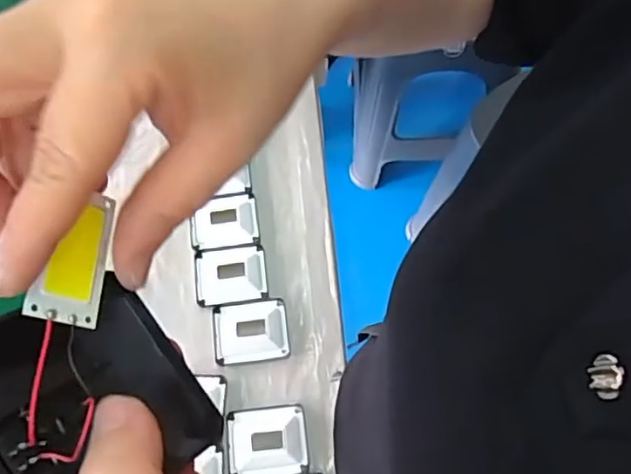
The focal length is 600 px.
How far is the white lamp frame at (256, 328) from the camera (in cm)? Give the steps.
Edge pixels: (214, 336), (287, 328)
Physical span: about 8.0 cm
Apparent span = sqrt((287 - 214)^2 + (336 - 328)^2) = 73 px
Depth = focal length * physical span / apparent span = 600 * 8.0 / 73 = 65.8 cm
